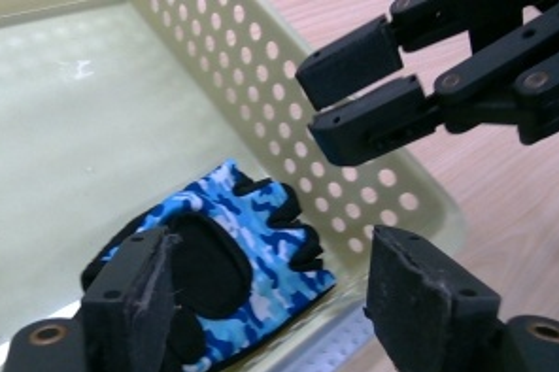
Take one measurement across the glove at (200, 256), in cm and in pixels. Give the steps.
Real size ≈ 8.1 cm
Edge pixels: (163, 202), (260, 343)
Size in the image = √((260 - 163)² + (343 - 202)²) = 171 px
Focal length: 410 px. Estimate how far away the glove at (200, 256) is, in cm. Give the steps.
Distance from the camera = focal length · real size / size in the image = 410 · 8.1 / 171 = 19.4 cm
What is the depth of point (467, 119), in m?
0.129
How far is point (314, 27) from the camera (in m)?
0.351
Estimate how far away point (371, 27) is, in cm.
16.0
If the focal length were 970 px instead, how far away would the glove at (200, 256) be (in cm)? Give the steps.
Distance from the camera = focal length · real size / size in the image = 970 · 8.1 / 171 = 45.9 cm
